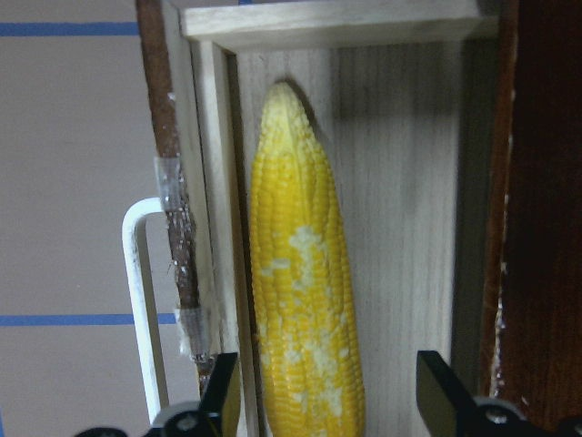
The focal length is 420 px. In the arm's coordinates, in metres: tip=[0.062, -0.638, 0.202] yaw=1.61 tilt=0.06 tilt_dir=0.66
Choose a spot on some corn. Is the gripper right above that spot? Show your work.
Corn: pixel (302, 284)
Where the gripper would land: (318, 332)
Gap right in the image ≈ -0.006 m
Gap up in the image ≈ 0.024 m
Image right, in the arm's axes = (cos(yaw), sin(yaw)) = (cos(1.61), sin(1.61)) = (-0.039, 0.999)
Image up, in the arm's axes = (-sin(yaw), cos(yaw)) = (-0.999, -0.039)
Move = gap right × image right + gap up × image up = -0.006 × (-0.039, 0.999) + 0.024 × (-0.999, -0.039) = (-0.024, -0.007) m
Target = tip + move = (0.062, -0.638) + (-0.024, -0.007) = (0.038, -0.645) m
Length of the move = √((-0.024)² + (-0.007)²) = 0.025 m
Lined up (within 0.02 m)? 0.025 ≥ 0.02, so no
